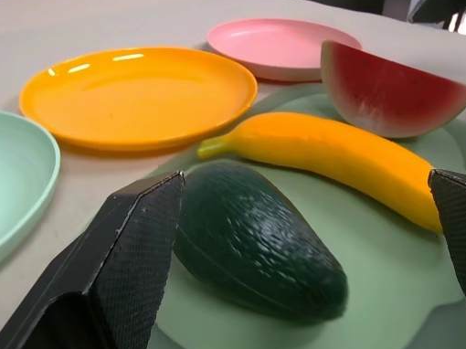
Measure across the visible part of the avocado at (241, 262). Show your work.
Physical size ≈ 5.2 cm
Endpoints: (212, 291), (297, 211)
Size in the image = √((297 − 212)² + (291 − 211)²) = 117 px
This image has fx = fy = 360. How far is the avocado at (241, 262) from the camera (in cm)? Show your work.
Depth = focal length × physical size ÷ size in the image = 360 × 5.2 ÷ 117 = 16.0 cm
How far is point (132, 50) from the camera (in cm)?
39.6
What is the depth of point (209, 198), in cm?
16.4
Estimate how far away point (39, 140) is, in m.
0.250
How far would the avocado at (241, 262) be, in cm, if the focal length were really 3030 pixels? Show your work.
Depth = focal length × physical size ÷ size in the image = 3030 × 5.2 ÷ 117 = 134.7 cm
